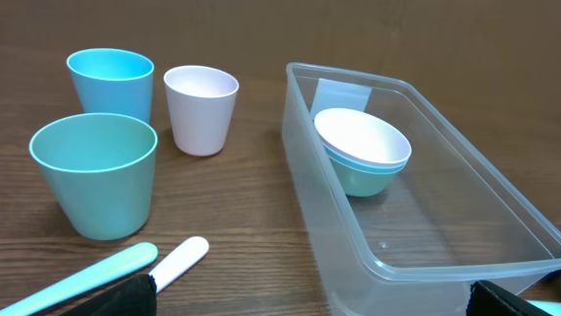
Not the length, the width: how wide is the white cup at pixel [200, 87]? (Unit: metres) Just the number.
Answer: 0.064
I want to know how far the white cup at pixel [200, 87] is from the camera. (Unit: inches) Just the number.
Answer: 14.6
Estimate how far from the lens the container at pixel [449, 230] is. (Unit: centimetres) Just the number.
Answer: 36.2
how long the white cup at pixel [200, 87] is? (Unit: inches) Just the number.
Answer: 4.0
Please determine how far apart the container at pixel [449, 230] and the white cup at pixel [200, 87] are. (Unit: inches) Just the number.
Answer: 13.0
